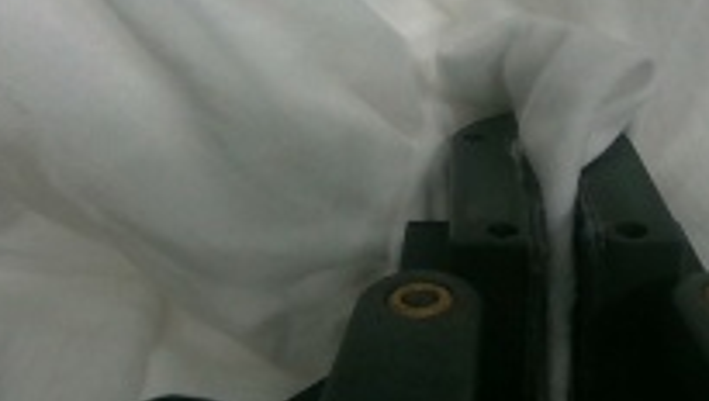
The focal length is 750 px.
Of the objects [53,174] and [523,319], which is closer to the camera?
[523,319]

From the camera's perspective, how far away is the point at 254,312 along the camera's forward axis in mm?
99

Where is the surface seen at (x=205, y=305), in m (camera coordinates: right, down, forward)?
(-0.018, 0.013, 0.100)

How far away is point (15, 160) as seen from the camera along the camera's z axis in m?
0.104

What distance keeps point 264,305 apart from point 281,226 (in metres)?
0.010

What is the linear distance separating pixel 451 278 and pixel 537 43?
0.042m

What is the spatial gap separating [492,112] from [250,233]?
37 millimetres

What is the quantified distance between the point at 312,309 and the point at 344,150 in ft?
0.068

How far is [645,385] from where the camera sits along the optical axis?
7.7 centimetres

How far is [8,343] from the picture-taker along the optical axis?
0.099 meters

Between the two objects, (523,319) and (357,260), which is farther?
(357,260)

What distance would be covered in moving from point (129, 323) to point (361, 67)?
45 millimetres

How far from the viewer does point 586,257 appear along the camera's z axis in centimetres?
7.8

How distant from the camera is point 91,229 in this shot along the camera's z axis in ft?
0.341

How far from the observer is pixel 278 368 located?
0.319 feet

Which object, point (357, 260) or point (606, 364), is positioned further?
point (357, 260)

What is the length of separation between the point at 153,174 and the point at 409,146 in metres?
0.033

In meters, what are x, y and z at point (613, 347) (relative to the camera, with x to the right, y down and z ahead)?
(0.027, 0.015, 0.076)

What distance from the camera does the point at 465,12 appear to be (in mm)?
114

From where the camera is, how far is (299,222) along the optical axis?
10.0 centimetres

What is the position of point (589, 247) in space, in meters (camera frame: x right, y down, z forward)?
(0.025, 0.005, 0.077)
